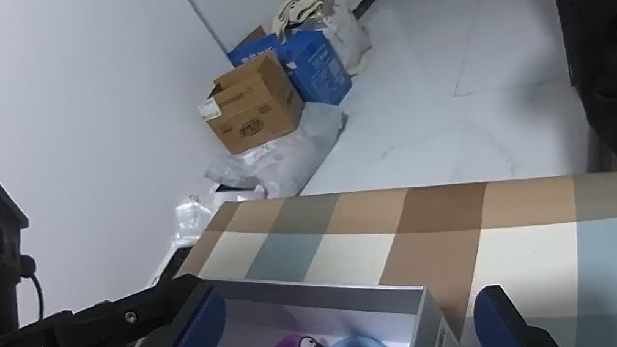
is the box at column 254, row 106 thinner than 700 millimetres across
Yes or no?

yes

